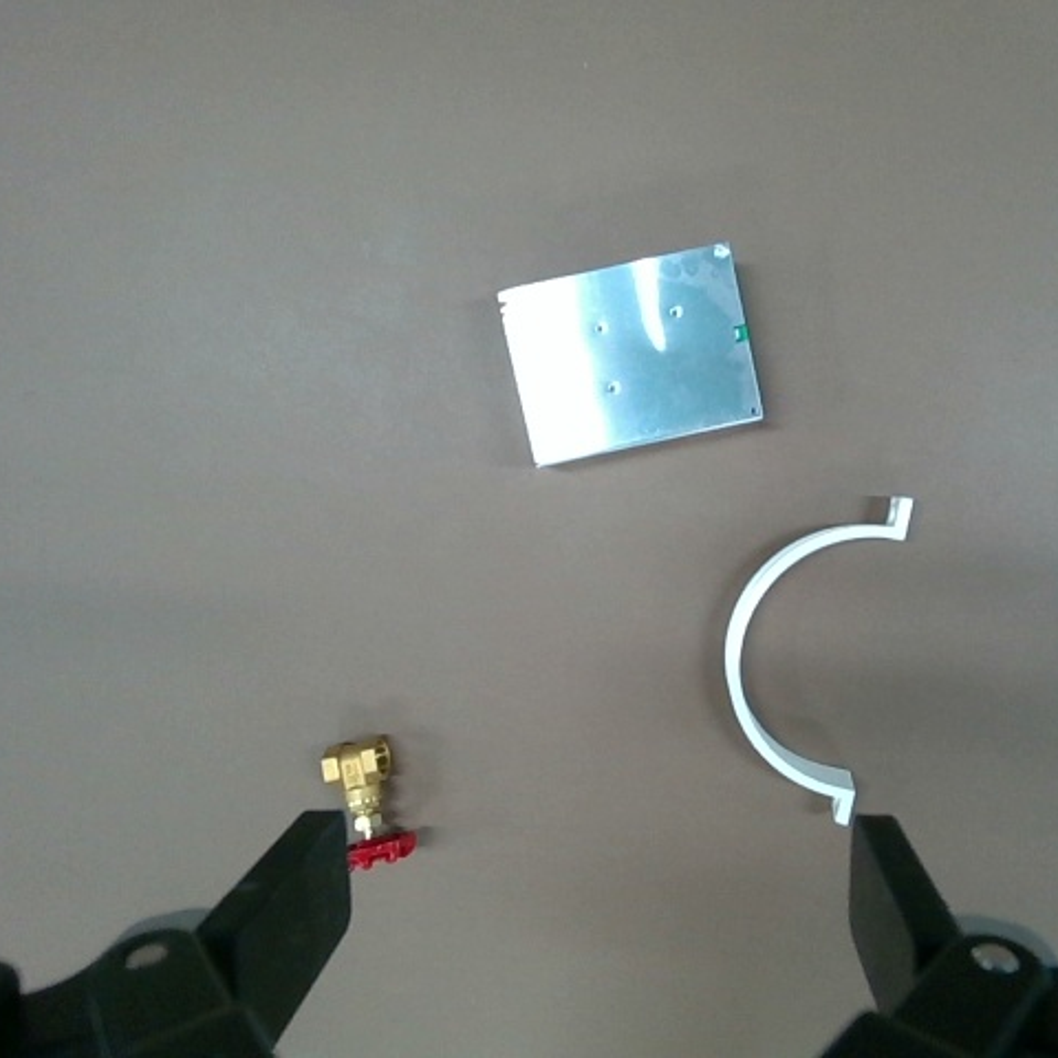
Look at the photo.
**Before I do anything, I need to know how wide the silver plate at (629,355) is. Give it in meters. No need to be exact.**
0.13 m

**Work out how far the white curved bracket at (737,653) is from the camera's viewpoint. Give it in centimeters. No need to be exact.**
50 cm

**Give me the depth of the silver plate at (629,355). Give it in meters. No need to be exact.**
0.47 m

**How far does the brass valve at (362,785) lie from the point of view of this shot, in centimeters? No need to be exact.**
51 cm

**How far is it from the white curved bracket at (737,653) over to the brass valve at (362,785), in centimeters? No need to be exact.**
24 cm

